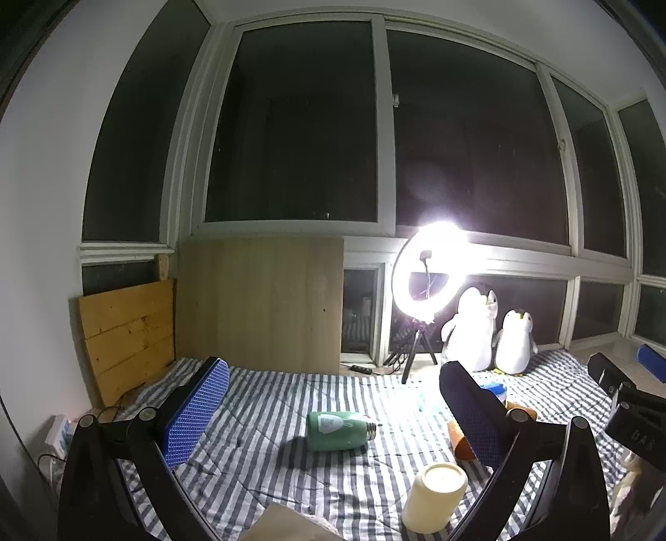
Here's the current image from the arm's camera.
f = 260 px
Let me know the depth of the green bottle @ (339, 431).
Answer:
Depth: 39 cm.
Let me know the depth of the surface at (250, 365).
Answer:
Depth: 72 cm.
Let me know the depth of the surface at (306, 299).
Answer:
Depth: 73 cm.
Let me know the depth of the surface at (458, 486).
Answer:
Depth: 21 cm.
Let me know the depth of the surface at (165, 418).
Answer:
Depth: 7 cm.
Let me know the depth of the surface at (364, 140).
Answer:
Depth: 75 cm.
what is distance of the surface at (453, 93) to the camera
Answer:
Estimated at 73 cm.
